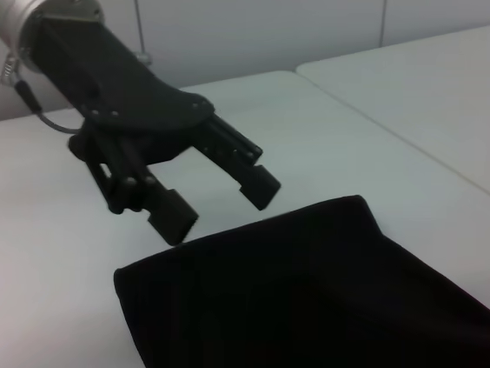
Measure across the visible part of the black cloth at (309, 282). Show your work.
Actual span ~ 24.7 cm
Edge pixels: (115, 282), (451, 282)
Span in the image = 451 - 115 = 336 px
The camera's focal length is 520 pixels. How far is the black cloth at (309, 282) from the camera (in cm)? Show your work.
Depth = focal length * actual span / span in the image = 520 * 24.7 / 336 = 38.2 cm
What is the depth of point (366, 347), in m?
0.344
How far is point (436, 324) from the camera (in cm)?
35.7
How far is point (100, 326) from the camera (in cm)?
36.4
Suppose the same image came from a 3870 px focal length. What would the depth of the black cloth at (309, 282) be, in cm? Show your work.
Depth = focal length * actual span / span in the image = 3870 * 24.7 / 336 = 284.5 cm
